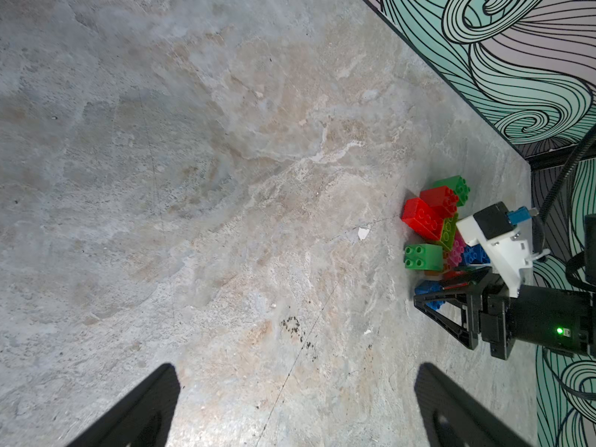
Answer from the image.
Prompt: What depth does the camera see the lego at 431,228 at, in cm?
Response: Maybe 36.0 centimetres.

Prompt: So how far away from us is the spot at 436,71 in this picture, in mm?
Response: Looks like 502 millimetres.

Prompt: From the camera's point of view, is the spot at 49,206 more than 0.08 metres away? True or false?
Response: true

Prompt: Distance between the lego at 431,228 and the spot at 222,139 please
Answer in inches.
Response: My estimate is 11.9 inches.

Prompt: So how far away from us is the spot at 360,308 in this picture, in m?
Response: 0.301 metres.

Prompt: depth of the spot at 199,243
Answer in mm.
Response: It's 211 millimetres away.

